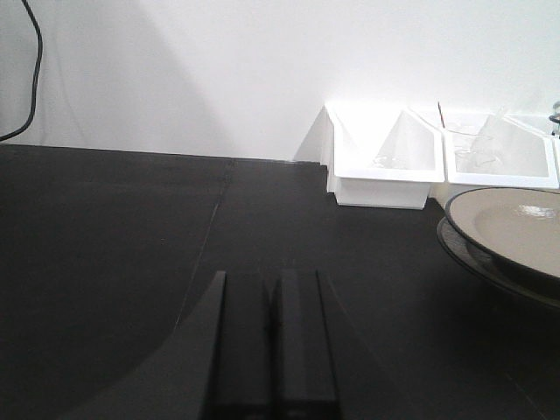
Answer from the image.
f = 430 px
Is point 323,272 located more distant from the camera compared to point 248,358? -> yes
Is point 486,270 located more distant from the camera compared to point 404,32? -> no
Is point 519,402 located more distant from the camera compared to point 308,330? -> yes
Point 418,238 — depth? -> ~56.6 centimetres
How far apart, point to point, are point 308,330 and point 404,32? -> ~76.9 centimetres
